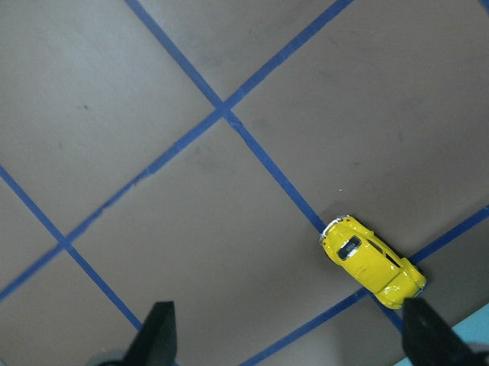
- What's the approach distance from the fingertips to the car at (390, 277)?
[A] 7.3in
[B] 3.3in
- A
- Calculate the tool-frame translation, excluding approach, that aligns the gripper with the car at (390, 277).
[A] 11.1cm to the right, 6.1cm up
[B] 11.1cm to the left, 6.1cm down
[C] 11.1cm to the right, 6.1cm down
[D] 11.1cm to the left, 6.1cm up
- C
